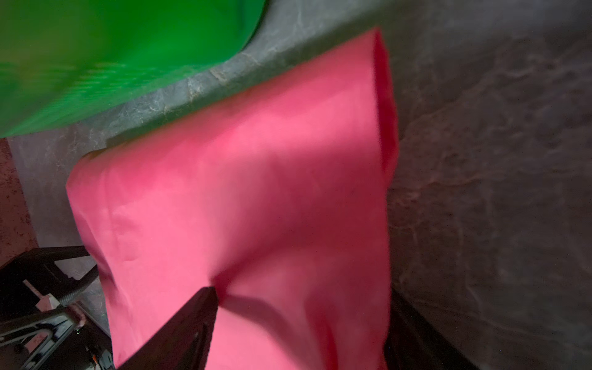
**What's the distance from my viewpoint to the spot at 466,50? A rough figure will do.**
Roughly 7cm.

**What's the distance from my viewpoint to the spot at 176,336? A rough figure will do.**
Roughly 7cm.

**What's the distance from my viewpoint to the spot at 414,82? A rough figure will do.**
Roughly 8cm.

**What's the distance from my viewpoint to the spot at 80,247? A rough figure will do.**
Roughly 23cm.

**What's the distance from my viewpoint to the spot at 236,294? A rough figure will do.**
Roughly 10cm.

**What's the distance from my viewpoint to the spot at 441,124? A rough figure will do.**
Roughly 7cm.

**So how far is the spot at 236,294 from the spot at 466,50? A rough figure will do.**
Roughly 13cm.

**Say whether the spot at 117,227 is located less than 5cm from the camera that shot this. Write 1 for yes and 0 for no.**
0

